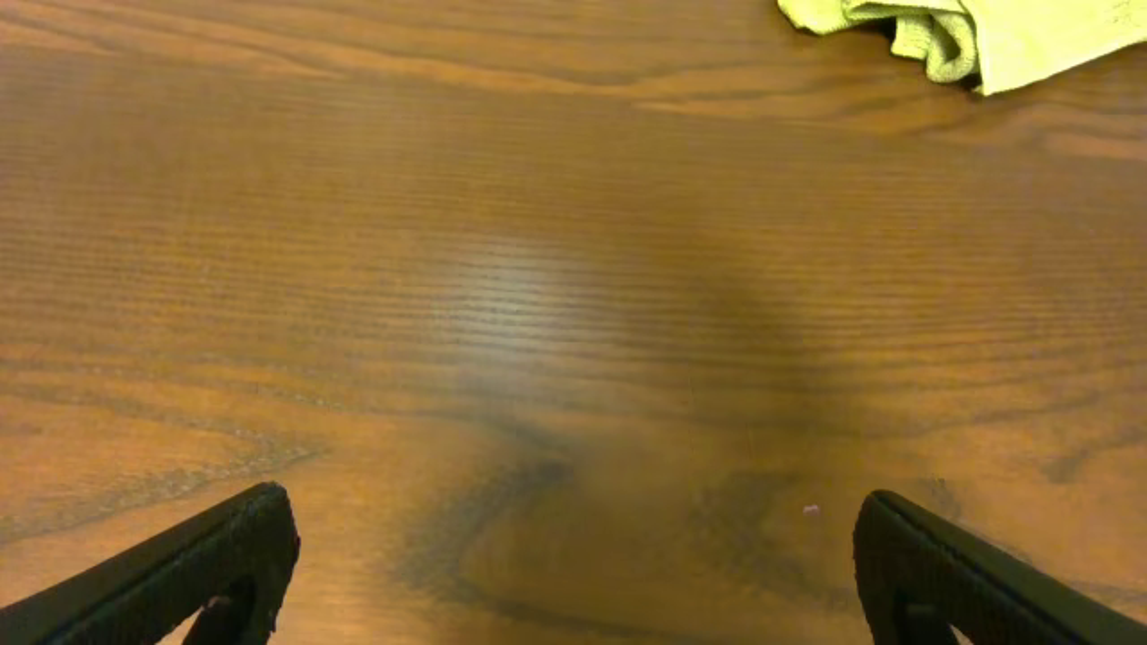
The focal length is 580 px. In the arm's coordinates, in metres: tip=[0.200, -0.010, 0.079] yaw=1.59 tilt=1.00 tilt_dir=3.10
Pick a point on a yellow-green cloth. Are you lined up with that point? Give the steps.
Yellow-green cloth: pixel (1017, 42)
Where the gripper would land if lowered vertically: (539, 601)
Gap right in the picture ≈ 0.246 m
Gap up in the picture ≈ 0.272 m
Picture right, in the arm's axes = (cos(yaw), sin(yaw)) = (cos(1.59), sin(1.59)) = (-0.019, 1.000)
Picture up, in the arm's axes = (-sin(yaw), cos(yaw)) = (-1.000, -0.019)
Move = gap right * picture right + gap up * picture up = 0.246 * (-0.019, 1.000) + 0.272 * (-1.000, -0.019) = (-0.277, 0.241) m
Goal = tip + move = (0.200, -0.010) + (-0.277, 0.241) = (-0.077, 0.231) m
Distance to move = sqrt((-0.277)^2 + 0.241^2) = 0.367 m
Lined up (within 0.02 m)? 0.367 >= 0.02, so no
